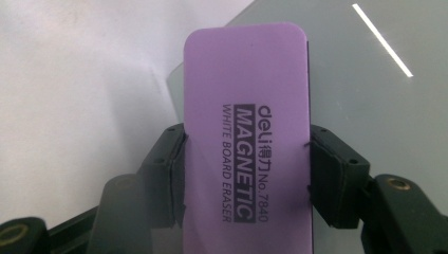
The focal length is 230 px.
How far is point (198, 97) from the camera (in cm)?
8.2
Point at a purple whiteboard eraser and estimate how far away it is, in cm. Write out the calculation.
Position in the image: (247, 216)
Edge pixels: (188, 138), (309, 138)
Size in the image = 309 - 188 = 121 px
True size ≈ 4.1 cm
Distance from the camera = focal length × true size / size in the image = 230 × 4.1 / 121 = 7.8 cm
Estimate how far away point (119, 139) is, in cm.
13.2
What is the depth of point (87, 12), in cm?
15.8
